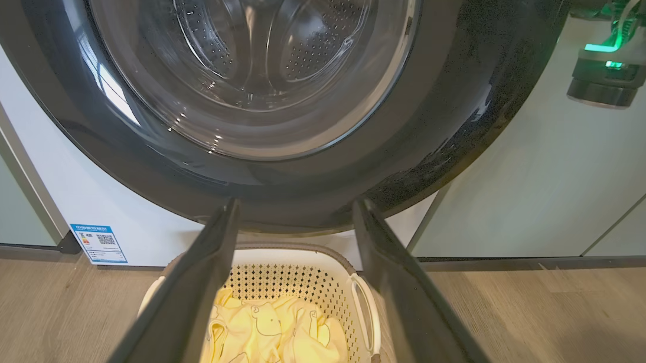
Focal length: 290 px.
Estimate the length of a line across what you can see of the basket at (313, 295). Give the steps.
Actual span ≈ 24.0 cm
Opposite edges: (249, 245), (379, 348)
Span in the image = √((379 − 249)² + (348 − 245)²) = 166 px
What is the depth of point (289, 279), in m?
0.515
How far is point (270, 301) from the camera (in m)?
0.526
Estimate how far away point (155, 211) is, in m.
0.458
